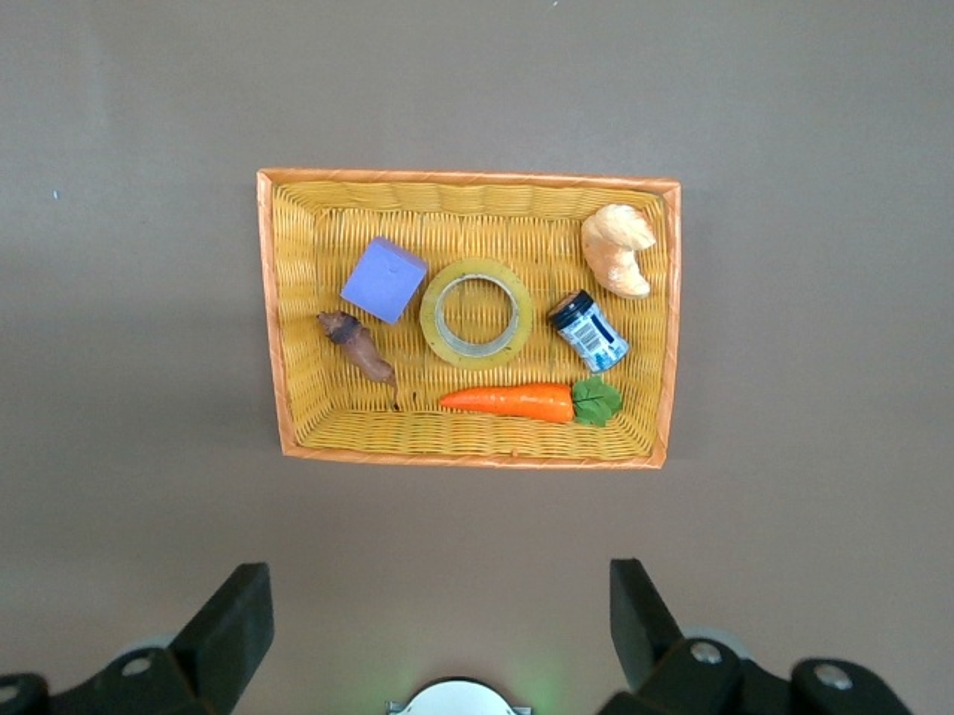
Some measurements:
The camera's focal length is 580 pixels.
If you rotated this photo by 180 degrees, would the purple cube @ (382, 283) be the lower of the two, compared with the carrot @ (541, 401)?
yes

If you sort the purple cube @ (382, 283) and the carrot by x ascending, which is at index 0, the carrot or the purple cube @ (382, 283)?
the purple cube

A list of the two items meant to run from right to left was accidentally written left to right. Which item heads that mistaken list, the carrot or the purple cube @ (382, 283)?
the purple cube

